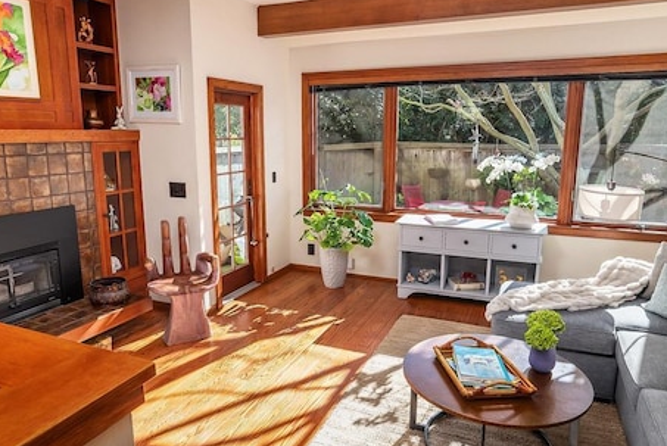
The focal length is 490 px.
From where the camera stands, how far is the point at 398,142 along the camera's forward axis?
4909 mm

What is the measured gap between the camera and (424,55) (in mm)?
4612

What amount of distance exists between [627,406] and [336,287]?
9.26 feet

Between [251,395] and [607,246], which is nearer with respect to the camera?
[251,395]

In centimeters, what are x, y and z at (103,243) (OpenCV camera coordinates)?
(-183, 16, 385)

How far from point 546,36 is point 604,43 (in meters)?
0.44

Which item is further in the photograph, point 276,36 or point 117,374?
point 276,36

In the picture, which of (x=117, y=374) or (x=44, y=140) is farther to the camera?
(x=44, y=140)

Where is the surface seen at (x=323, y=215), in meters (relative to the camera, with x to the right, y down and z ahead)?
(-0.11, -0.07, 4.79)

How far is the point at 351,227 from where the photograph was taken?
15.7 ft

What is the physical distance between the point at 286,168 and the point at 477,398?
357 cm

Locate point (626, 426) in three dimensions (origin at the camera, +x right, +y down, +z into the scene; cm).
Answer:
(147, 102, 251)

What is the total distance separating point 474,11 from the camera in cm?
371

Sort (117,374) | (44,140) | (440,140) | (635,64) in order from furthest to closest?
(440,140) > (635,64) > (44,140) > (117,374)

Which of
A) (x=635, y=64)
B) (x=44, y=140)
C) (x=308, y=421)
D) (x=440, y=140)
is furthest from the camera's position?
(x=440, y=140)

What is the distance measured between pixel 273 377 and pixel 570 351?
180cm

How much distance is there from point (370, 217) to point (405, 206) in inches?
14.9

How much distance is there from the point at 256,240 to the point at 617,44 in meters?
3.55

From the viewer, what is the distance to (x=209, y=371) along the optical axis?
3.16 meters

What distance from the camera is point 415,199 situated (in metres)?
4.99

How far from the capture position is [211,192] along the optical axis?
4.03 meters

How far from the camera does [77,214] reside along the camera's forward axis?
3.66m

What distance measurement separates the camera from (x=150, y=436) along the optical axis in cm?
250
